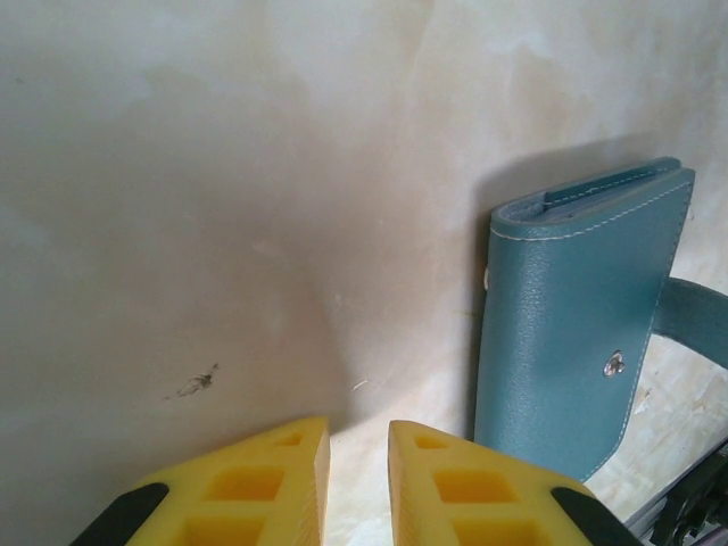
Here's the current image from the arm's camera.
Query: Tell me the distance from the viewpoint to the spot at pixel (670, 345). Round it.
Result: The distance from the camera to the spot at pixel (670, 345) is 8 inches.
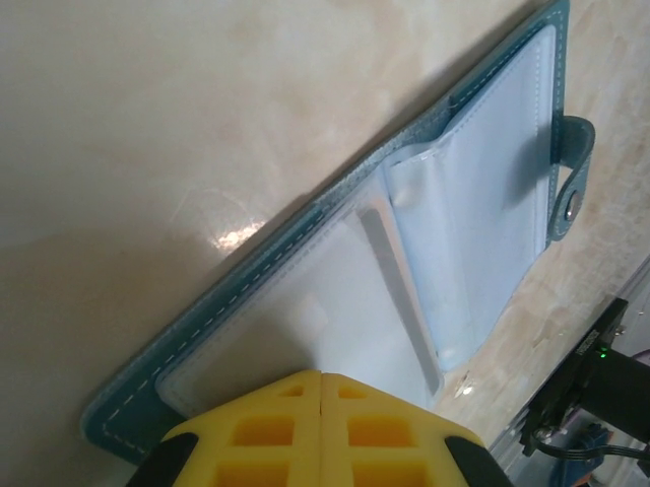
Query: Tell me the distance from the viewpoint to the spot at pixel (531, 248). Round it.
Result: The distance from the camera to the spot at pixel (531, 248) is 7 inches.
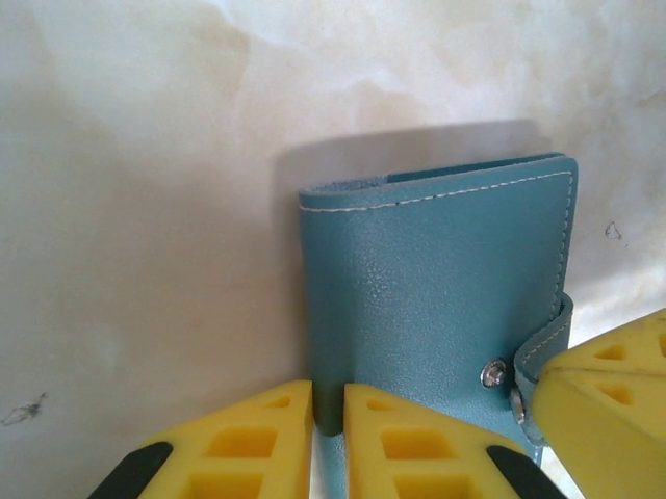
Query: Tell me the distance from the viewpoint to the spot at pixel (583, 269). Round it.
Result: The distance from the camera to the spot at pixel (583, 269) is 6 inches.
